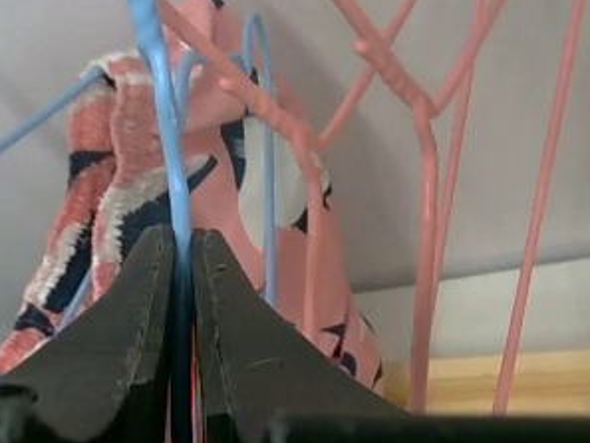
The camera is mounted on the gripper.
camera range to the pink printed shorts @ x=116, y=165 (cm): 35
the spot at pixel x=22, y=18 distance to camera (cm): 46
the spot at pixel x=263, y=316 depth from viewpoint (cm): 10
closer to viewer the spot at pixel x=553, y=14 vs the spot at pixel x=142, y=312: spot at pixel x=142, y=312
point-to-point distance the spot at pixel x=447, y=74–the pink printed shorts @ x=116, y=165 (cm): 26
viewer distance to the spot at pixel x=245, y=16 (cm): 46
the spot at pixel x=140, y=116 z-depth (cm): 34
